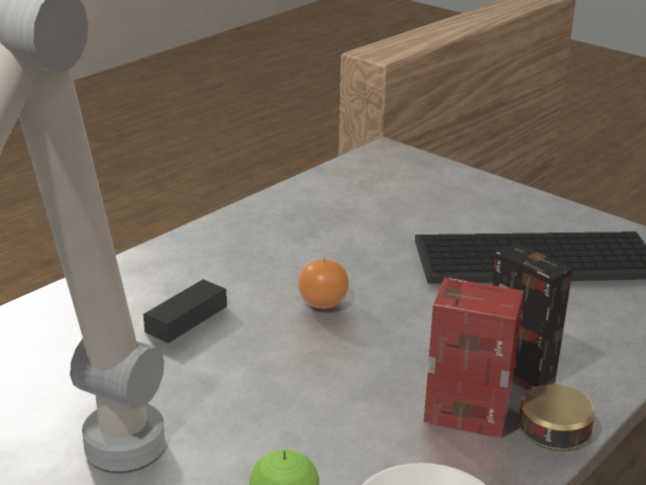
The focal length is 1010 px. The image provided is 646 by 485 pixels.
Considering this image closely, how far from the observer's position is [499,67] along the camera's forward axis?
230.5 centimetres

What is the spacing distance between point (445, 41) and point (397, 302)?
34.78 inches

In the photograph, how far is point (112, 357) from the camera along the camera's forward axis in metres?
1.040

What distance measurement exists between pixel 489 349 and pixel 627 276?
46.1cm

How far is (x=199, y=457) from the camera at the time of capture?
1.121 meters

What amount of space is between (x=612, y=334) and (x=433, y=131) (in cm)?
92.2

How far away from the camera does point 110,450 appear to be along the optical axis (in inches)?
42.60

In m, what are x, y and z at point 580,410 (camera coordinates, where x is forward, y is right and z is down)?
(1.145, 0.296, 0.193)

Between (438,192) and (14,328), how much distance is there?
2.451ft

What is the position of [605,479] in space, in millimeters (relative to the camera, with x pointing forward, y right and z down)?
(2435, 688, 578)

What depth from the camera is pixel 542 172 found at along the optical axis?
2661 mm

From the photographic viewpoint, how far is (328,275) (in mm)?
1361

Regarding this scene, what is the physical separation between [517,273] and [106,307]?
48.2 centimetres

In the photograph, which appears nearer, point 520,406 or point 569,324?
point 520,406

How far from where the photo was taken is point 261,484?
39.65 inches

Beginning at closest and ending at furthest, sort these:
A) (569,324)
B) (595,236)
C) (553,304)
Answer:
1. (553,304)
2. (569,324)
3. (595,236)

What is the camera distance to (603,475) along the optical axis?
2.447 m

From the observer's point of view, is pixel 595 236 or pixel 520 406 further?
pixel 595 236

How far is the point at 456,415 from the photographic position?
1159mm

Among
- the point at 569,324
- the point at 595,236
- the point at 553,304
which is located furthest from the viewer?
the point at 595,236

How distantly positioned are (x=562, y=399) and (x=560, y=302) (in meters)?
0.113

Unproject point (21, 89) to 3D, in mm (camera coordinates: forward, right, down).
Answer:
(838, -247, -126)
